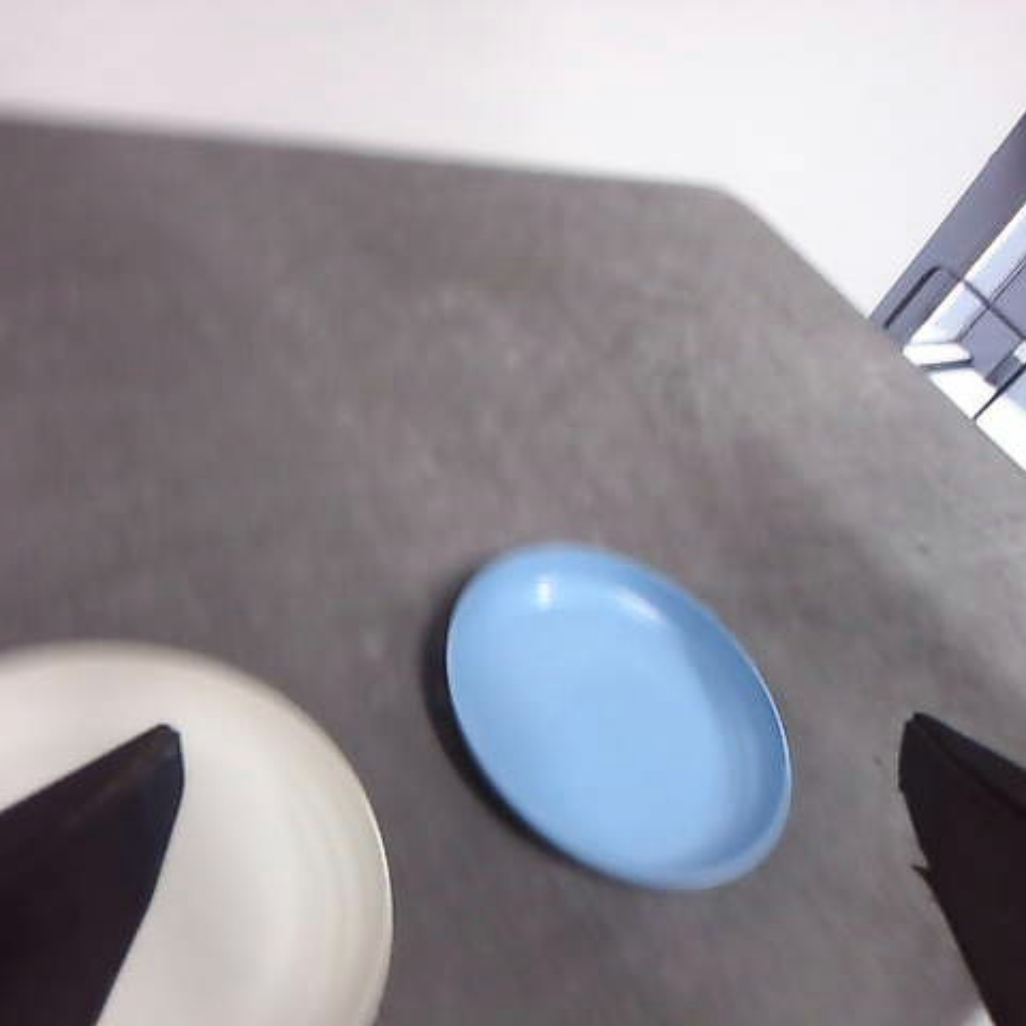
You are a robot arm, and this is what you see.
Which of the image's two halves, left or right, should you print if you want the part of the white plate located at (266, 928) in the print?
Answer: left
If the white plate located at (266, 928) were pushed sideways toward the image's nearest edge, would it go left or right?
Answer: left
